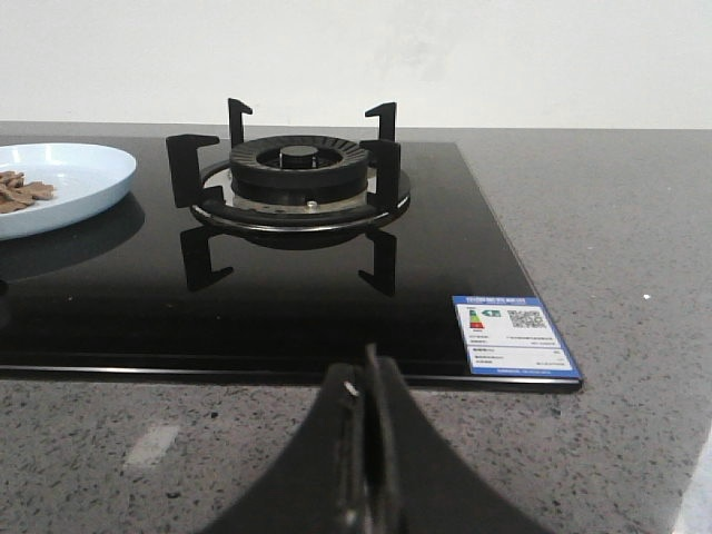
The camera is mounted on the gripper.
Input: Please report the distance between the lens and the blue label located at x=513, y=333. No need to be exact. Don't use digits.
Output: Twenty-six centimetres
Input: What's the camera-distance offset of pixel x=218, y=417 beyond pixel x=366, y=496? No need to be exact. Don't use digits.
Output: Twelve centimetres
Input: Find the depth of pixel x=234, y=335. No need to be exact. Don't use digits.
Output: Twenty-six centimetres
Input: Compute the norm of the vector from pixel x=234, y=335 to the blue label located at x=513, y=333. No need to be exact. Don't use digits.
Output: Thirteen centimetres
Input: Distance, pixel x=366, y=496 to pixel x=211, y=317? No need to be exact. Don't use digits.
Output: Nineteen centimetres
